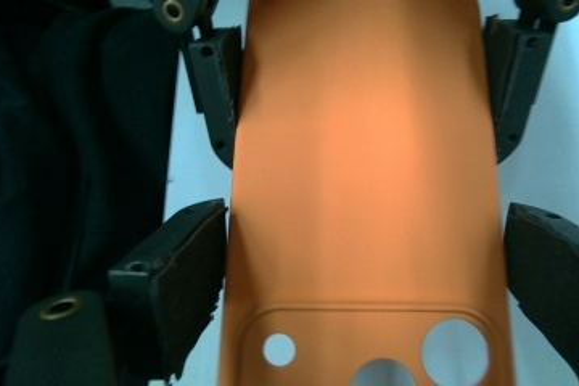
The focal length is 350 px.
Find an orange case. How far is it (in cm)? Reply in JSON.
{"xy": [365, 261], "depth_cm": 8.0}
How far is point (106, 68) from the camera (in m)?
0.27
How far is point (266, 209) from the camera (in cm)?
8.4
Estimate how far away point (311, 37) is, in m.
0.10
